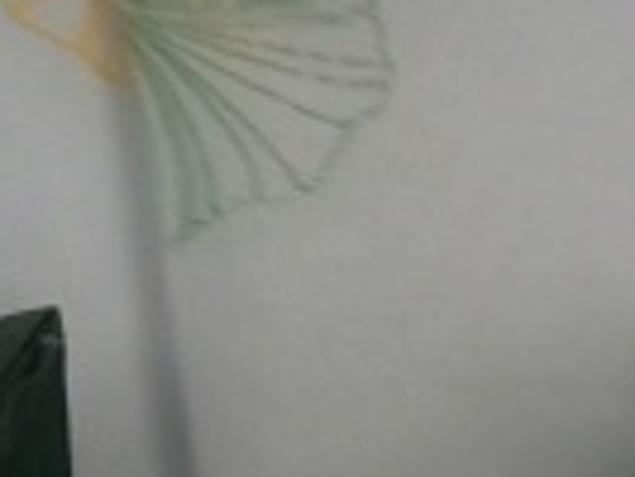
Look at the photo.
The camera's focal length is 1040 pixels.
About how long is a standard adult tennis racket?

About 27 inches, or 69 centimetres.

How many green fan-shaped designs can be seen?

There is one green fan-shaped design in view.

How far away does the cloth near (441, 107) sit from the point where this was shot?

approx. 4.8 in

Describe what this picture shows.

A blurry close view shows a pale grey surface with a green fan-shaped design and a bit of orange near the top, a soft grey band running down the left side, and the corner of a dark object at the lower left.

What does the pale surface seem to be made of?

It seems to be made of fabric, though the picture is too blurry to be certain.

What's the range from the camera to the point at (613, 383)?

approx. 4.5 in

